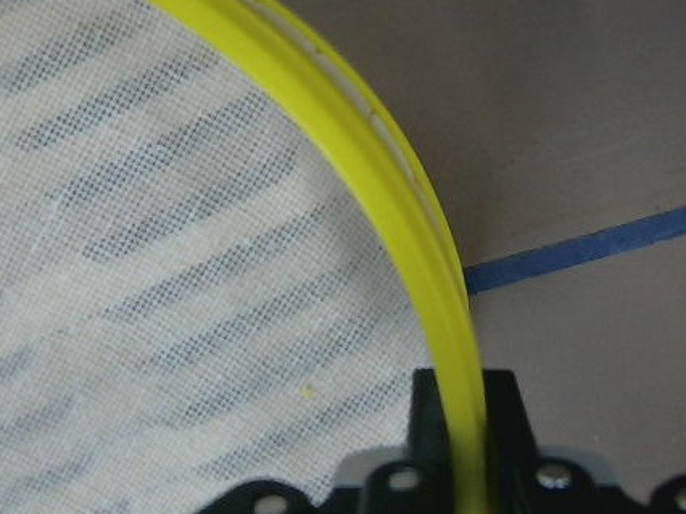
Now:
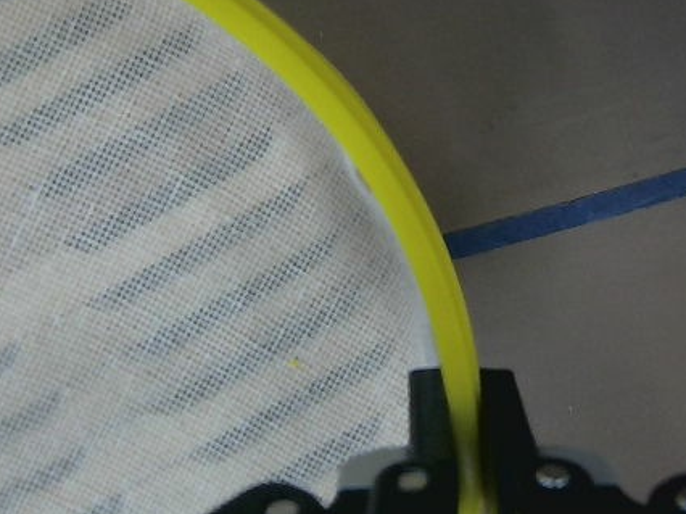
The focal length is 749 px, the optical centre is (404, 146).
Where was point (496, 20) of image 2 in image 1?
[516, 56]
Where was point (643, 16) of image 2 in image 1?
[662, 50]
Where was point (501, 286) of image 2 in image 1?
[525, 317]
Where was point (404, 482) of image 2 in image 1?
on the gripper
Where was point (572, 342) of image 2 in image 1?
[597, 373]
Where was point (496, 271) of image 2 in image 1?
[520, 303]
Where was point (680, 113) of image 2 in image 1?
out of view
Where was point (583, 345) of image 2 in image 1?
[608, 376]
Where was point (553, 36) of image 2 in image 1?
[572, 71]
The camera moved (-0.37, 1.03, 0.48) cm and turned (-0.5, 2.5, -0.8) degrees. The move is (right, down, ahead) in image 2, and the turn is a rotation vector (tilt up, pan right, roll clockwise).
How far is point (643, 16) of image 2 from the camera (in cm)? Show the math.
In image 1: (662, 50)
Lens distortion: small
With the camera's turn undone = (662, 50) rotated by (0.5, -2.5, 0.8) degrees = (628, 48)
Disparity in y = 48 − 16 = 32 px
Pixels from centre = 48 − 146 = -98 px
Depth = (focal length × move down − pixels from centre × move ahead) / disparity = (749 × 1.03 − (-98) × 0.48) / 32 = (771.47 − (-47.04)) / 32 = 818.51 / 32 = 25.6 cm
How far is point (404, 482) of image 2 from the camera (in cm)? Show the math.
In image 1: it moves with the camera, so can't triangulate
Depth by eye ≈ 11.2 cm
